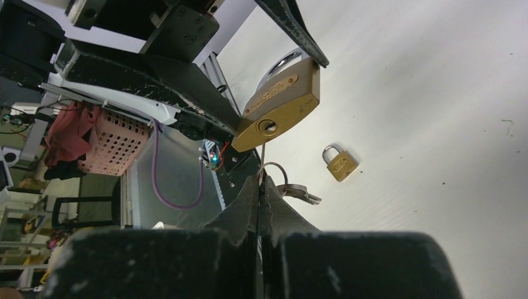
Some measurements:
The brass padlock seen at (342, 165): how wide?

0.038 m.

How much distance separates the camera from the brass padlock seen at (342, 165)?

0.400 m.

